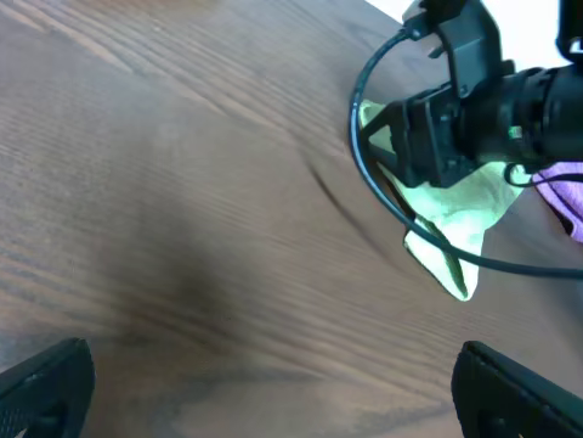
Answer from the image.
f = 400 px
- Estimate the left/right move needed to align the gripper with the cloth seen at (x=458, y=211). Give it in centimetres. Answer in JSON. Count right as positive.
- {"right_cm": 18.6}
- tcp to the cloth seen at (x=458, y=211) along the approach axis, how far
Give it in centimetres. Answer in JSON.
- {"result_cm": 28.1}
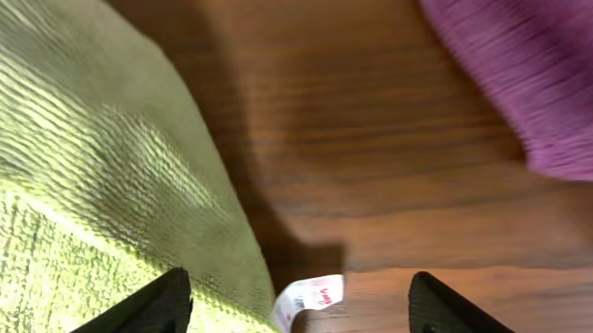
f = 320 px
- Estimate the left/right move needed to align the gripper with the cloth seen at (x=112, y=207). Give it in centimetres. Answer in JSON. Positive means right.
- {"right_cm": -5.6}
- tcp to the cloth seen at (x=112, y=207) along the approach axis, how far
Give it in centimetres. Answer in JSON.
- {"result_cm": 1.3}
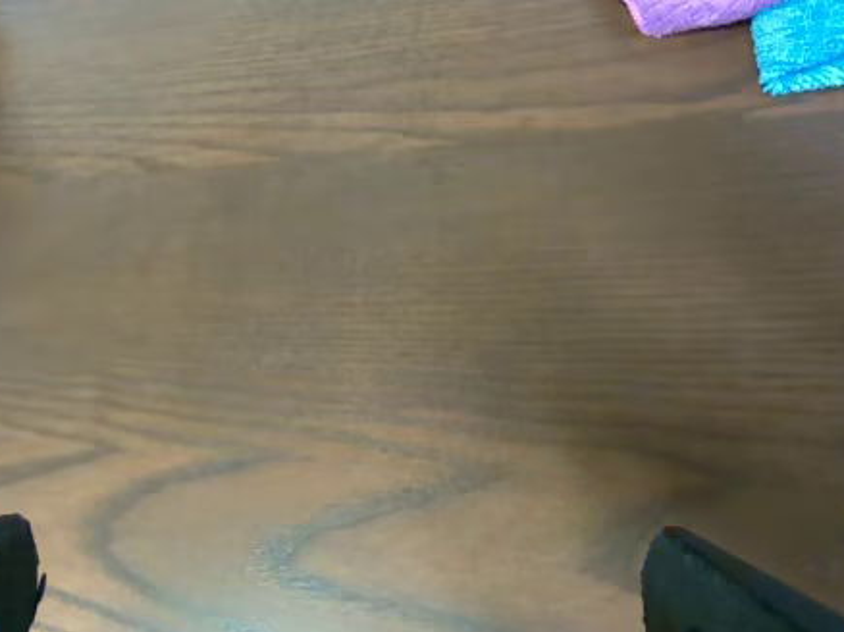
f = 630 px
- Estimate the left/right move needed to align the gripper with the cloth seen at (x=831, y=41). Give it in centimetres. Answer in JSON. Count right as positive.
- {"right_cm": 22.2}
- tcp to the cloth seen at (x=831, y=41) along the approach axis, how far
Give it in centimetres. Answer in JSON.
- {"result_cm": 24.1}
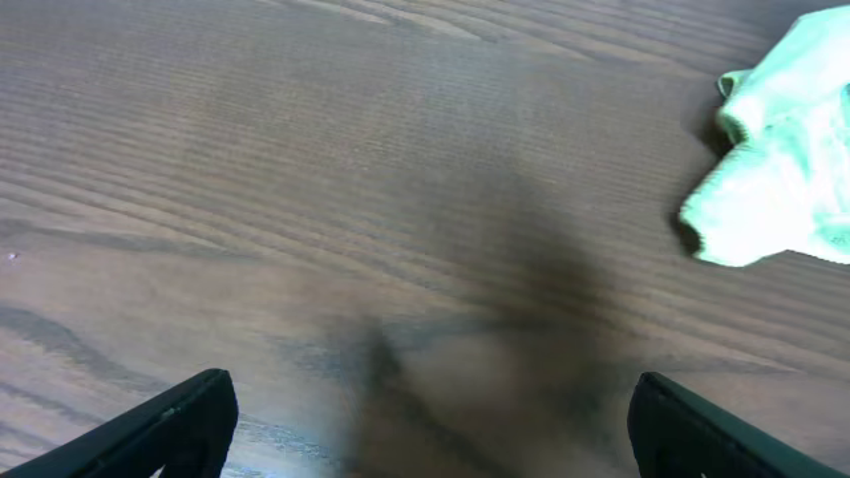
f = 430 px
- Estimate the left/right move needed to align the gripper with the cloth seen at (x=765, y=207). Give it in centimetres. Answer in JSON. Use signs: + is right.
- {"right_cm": 16.3}
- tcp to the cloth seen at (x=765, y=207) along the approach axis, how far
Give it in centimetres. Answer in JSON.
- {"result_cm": 12.1}
